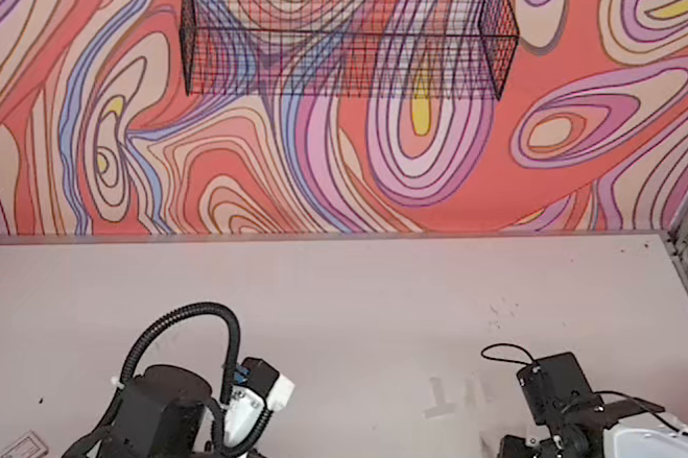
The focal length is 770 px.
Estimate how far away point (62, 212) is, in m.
1.229
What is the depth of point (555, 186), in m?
1.207
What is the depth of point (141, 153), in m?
1.149
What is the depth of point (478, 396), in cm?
104.2
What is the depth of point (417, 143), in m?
1.145
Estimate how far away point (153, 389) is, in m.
0.583
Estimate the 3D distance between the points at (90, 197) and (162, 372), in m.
0.670
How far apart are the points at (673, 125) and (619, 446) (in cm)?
66.8
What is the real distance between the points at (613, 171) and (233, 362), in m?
0.803
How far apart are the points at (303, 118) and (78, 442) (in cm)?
66.3
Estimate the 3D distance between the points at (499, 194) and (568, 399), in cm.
52.6
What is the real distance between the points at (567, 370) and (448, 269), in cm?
44.8
